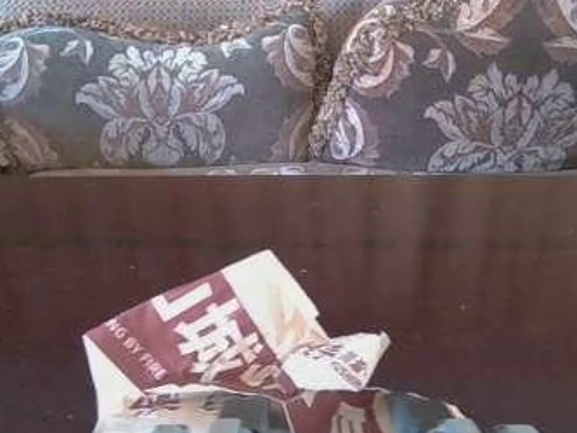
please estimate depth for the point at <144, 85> Its depth is about 132.4 cm.
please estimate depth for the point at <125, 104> Its depth is about 132.5 cm.
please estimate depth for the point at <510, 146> Its depth is about 122.8 cm.
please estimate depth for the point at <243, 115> Its depth is about 132.0 cm.
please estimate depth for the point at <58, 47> Its depth is about 132.3 cm.
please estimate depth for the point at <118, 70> Its depth is about 132.5 cm.
